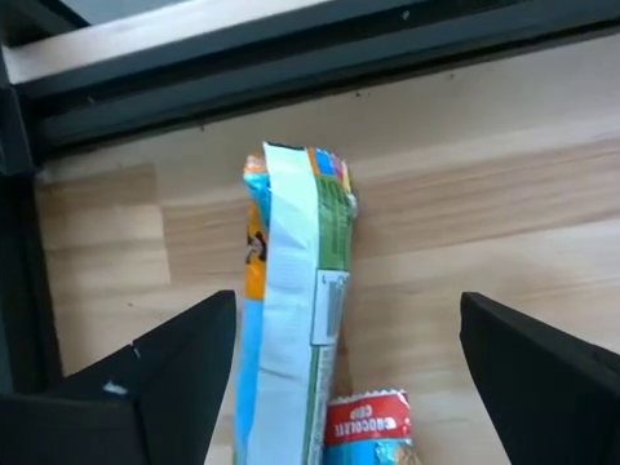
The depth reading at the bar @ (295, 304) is 4.3 inches.
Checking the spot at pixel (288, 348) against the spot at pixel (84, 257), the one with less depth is the spot at pixel (288, 348).
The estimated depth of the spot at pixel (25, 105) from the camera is 5.2 inches.
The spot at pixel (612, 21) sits 4.9 inches from the camera.
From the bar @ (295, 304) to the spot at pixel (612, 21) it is 5.0 inches.
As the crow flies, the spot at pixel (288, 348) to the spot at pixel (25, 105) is 4.4 inches.
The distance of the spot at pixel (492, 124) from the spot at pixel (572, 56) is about 1.2 inches.
